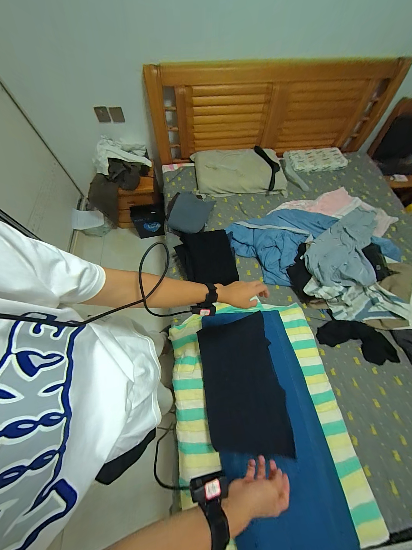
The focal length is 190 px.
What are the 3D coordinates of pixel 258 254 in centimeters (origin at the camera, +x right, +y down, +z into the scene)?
(34.1, -13.7, 120.9)

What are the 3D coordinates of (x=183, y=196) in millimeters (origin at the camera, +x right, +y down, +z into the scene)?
(-179, -624, 1466)

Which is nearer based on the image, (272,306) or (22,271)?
(22,271)

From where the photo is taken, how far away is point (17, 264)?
0.671 ft

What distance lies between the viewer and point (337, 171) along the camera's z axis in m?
1.713

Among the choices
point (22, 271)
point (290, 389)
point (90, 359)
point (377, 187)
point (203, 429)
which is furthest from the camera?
point (377, 187)

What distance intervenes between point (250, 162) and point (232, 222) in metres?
0.609

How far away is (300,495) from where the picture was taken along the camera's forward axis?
2.113ft

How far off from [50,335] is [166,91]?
1771mm

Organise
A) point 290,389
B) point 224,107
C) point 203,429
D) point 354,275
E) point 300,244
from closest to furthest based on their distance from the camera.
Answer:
point 203,429 < point 290,389 < point 354,275 < point 300,244 < point 224,107

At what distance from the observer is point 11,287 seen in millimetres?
194

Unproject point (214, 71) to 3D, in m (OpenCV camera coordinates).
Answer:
(0.058, -1.383, 1.261)

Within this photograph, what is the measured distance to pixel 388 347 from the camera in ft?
3.357

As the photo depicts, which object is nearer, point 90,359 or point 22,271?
point 22,271

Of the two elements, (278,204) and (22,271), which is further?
(278,204)

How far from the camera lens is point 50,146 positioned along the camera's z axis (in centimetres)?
172.3

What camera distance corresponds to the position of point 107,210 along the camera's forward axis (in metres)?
1.864

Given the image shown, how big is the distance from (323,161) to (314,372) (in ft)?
5.997

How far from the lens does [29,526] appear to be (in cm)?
18.2

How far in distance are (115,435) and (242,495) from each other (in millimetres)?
294

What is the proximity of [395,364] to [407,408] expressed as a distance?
0.200 m

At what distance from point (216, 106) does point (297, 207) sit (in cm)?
99.8

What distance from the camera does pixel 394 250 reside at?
1.321m
